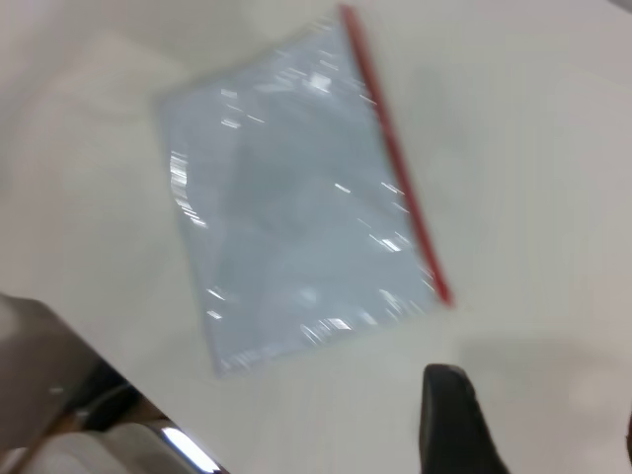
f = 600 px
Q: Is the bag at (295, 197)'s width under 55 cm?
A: Yes.
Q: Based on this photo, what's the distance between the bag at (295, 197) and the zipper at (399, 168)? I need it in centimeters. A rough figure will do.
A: 11 cm.
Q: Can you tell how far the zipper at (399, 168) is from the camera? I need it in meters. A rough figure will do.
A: 0.58 m.
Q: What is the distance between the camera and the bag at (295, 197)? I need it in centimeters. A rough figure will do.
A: 60 cm.
